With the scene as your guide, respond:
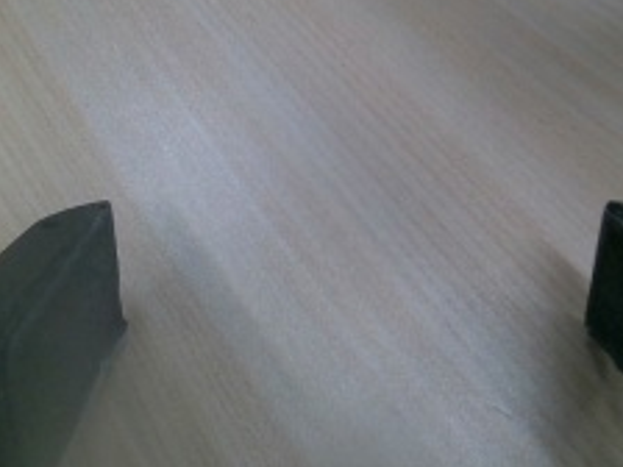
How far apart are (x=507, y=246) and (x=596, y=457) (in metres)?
0.04

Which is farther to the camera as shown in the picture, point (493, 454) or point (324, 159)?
point (324, 159)

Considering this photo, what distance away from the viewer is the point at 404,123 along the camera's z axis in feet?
0.40

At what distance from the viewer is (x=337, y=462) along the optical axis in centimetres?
9.5

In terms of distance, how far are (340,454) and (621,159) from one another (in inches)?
3.06

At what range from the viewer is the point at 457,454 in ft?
0.31

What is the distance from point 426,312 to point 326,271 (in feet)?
0.06

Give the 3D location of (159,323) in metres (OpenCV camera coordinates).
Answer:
(-0.026, 0.015, 0.104)

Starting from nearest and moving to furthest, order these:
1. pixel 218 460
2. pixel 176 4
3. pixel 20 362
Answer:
pixel 20 362 < pixel 218 460 < pixel 176 4

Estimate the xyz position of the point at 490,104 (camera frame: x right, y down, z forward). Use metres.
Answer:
(0.037, -0.027, 0.124)

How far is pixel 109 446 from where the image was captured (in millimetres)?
96

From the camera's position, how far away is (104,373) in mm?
101

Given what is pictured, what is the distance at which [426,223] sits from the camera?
0.11m

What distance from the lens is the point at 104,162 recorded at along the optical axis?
0.12 metres

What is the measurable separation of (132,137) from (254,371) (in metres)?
0.05

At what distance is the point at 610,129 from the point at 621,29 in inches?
1.13

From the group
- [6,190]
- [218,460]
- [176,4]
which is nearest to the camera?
[218,460]

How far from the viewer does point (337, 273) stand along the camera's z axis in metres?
0.11

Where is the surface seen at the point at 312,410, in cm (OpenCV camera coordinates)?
(0.0, 2.8, 9.8)

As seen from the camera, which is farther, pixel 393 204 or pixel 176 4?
pixel 176 4

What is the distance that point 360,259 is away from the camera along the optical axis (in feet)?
0.36

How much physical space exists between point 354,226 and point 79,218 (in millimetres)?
50
